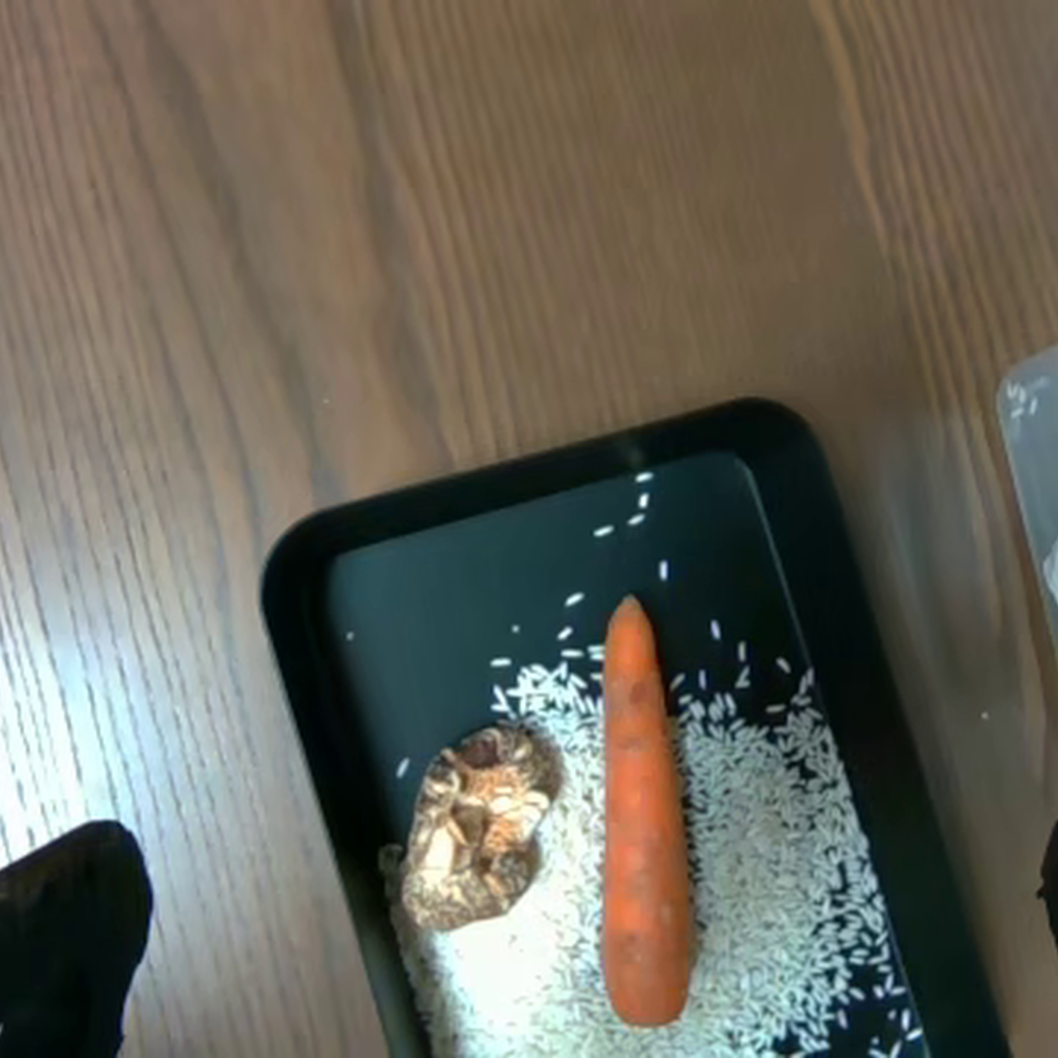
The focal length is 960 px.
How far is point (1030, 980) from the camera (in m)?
0.36
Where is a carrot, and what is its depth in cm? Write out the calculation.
Position in the image: (648, 930)
Endpoints: (606, 811), (680, 811)
Span in the image = 680 - 606 = 74 px
Real span ≈ 2.4 cm
Depth = focal length · real span / span in the image = 960 · 2.4 / 74 = 31.1 cm
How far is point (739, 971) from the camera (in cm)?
33.2
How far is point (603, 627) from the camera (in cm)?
33.5
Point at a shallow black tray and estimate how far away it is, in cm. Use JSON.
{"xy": [448, 562], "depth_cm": 32.6}
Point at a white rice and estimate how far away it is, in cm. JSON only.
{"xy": [792, 915], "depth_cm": 33.9}
